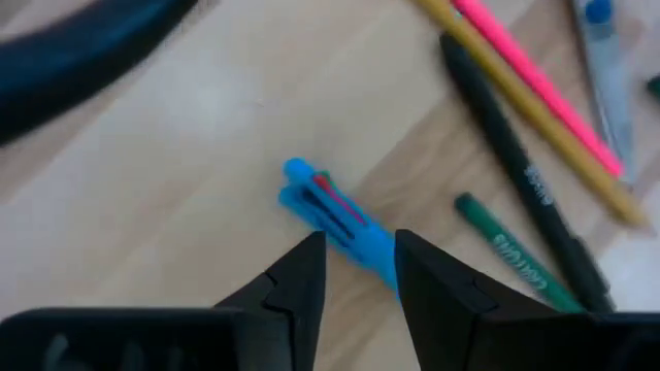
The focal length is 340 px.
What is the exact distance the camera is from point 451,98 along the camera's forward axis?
13.8 cm

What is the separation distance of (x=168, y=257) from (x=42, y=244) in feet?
0.143

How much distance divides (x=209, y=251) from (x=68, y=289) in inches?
2.03

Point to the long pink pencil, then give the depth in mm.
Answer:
(536, 83), 136 mm

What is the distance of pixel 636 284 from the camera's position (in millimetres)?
152

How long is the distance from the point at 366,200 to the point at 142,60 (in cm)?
9.9

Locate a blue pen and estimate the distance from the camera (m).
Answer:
(335,210), 0.124 m

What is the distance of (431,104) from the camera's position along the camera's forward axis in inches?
5.38

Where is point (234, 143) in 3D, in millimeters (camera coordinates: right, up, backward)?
(-37, 17, -127)

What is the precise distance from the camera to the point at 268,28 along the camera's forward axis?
5.02 inches

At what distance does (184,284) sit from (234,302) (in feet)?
0.249

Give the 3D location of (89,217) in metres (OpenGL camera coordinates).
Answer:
(-0.089, -0.011, -0.121)

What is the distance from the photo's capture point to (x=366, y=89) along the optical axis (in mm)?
133

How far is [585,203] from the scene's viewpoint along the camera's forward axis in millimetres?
147

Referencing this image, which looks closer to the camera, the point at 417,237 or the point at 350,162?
the point at 417,237

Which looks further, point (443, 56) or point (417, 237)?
point (443, 56)

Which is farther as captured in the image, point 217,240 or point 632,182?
point 632,182

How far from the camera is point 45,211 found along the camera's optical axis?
0.119m

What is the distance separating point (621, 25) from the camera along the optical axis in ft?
0.484
